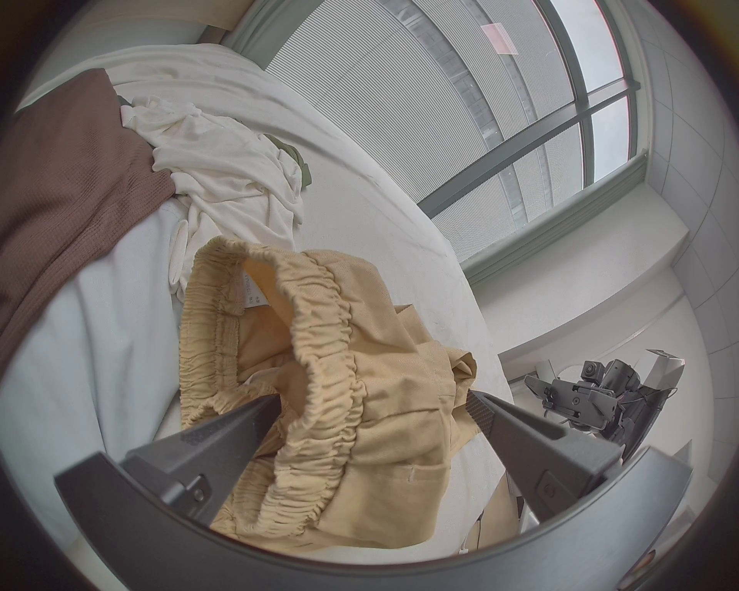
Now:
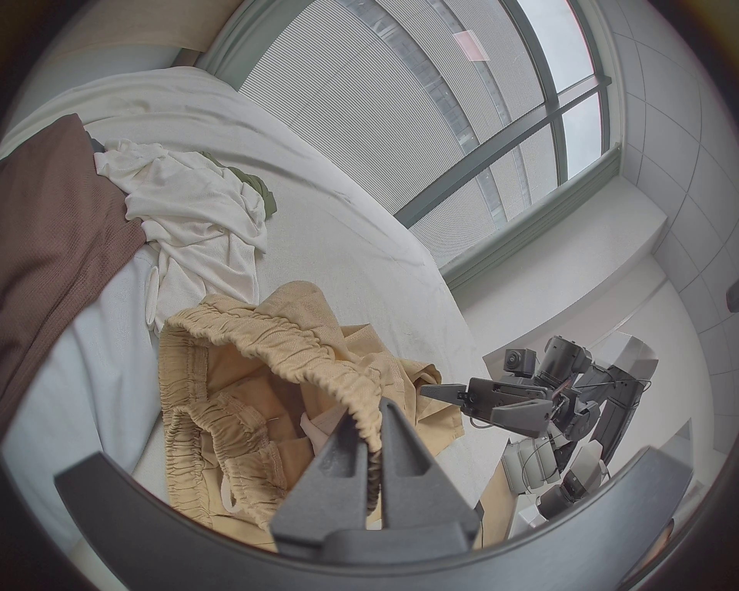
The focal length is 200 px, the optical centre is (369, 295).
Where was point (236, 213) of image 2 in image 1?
[275, 175]
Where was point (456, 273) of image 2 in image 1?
[474, 270]
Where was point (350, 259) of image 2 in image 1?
[381, 240]
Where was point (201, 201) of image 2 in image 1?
[239, 158]
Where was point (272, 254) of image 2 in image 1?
[308, 226]
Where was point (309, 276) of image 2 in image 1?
[343, 252]
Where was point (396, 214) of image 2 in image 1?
[419, 203]
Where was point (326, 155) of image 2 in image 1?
[352, 139]
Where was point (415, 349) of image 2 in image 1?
[442, 338]
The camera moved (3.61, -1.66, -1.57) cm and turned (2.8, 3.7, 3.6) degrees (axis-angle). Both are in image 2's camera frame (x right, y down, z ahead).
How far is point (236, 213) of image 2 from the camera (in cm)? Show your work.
In image 1: (275, 175)
Lens distortion: too large to triangulate
Depth by eye ~ 19.8 cm
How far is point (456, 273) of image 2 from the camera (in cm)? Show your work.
In image 1: (474, 270)
Lens distortion: too large to triangulate
Depth by eye ~ 184.1 cm
